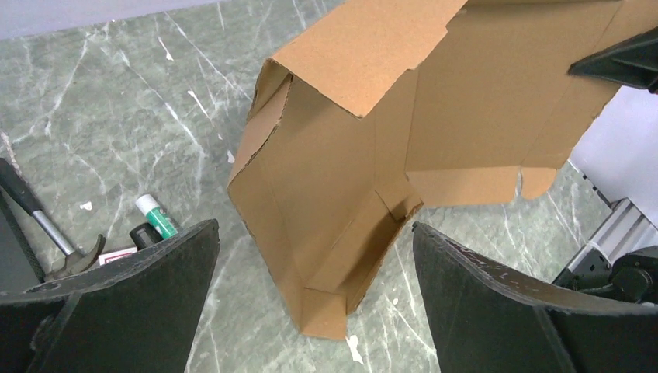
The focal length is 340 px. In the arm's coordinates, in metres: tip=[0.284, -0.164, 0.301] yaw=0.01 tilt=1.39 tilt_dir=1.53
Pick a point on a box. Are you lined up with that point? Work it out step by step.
Box: pixel (421, 101)
Spot straight below the gripper: (253, 314)
Error right in the image ≈ 0.167 m
Error up in the image ≈ 0.242 m
Image right, in the arm's axes = (cos(yaw), sin(yaw)) = (cos(0.01), sin(0.01)) = (1.000, 0.010)
Image up, in the arm's axes = (-sin(yaw), cos(yaw)) = (-0.010, 1.000)
Move = error right × image right + error up × image up = 0.167 × (1.000, 0.010) + 0.242 × (-0.010, 1.000) = (0.165, 0.244) m
New position = tip + move = (0.284, -0.164) + (0.165, 0.244) = (0.449, 0.080) m
Length of the move = √(0.165² + 0.244²) = 0.295 m
Lined up (within 0.02 m)? 0.295 ≥ 0.02, so no
